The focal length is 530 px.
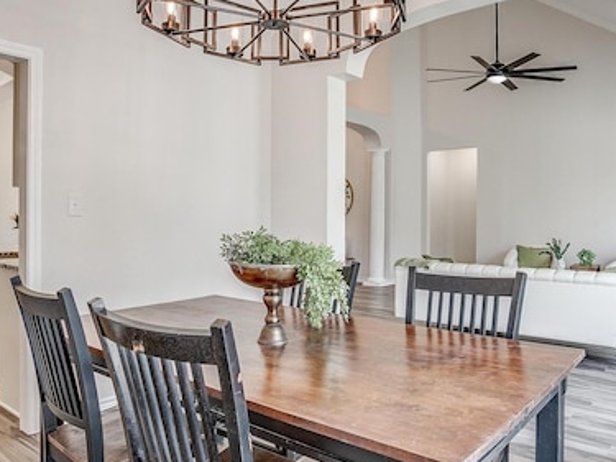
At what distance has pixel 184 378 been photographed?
114 centimetres

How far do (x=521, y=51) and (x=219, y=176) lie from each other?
6148 millimetres

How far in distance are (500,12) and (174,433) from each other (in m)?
8.65

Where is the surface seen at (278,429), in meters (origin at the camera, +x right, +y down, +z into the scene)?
(-0.08, 0.50, 1.35)

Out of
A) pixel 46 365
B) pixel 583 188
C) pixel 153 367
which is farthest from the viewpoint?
pixel 583 188

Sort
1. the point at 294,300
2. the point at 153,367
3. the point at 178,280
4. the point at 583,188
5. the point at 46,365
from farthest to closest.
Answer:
the point at 583,188 → the point at 178,280 → the point at 294,300 → the point at 46,365 → the point at 153,367

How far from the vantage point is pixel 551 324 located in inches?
177

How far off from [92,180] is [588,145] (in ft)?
22.9

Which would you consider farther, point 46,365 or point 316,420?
point 46,365

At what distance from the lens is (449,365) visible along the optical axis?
1635mm

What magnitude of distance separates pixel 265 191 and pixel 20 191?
189 centimetres

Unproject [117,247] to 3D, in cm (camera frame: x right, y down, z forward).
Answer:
(-122, 10, 336)

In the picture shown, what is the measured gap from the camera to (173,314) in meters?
2.35

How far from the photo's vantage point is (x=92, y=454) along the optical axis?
1.59 meters

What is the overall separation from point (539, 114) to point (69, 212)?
7.14 meters

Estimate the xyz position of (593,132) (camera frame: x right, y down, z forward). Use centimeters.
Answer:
(404, -140, 756)

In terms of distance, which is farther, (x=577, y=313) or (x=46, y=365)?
(x=577, y=313)

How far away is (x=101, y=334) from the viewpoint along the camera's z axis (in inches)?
50.4

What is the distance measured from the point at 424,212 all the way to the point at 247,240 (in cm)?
779

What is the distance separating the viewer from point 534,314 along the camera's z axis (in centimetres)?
455

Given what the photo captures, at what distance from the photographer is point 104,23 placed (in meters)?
3.21

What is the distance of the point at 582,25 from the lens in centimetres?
756

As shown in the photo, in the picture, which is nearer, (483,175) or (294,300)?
(294,300)
